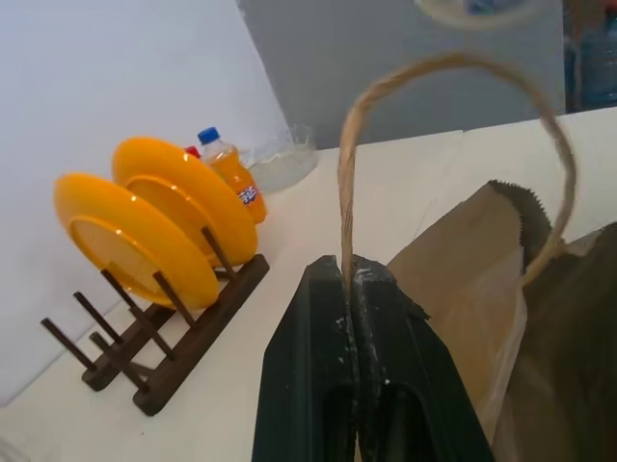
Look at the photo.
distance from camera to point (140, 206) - 12.3 inches.
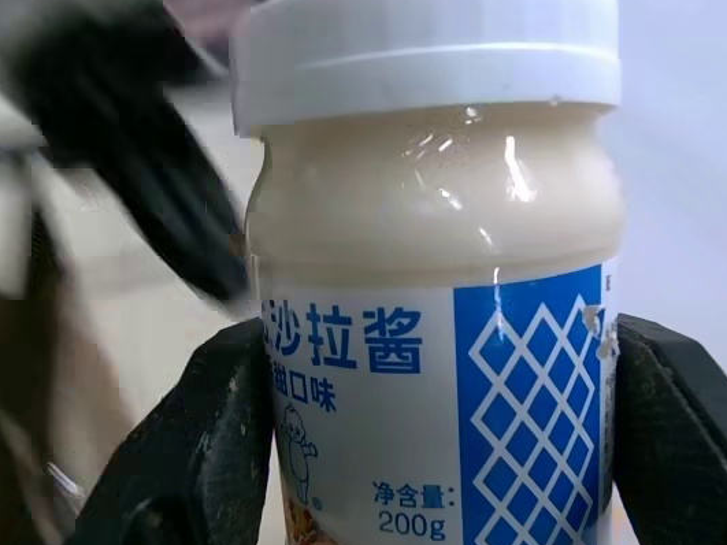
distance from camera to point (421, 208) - 2.4 inches.
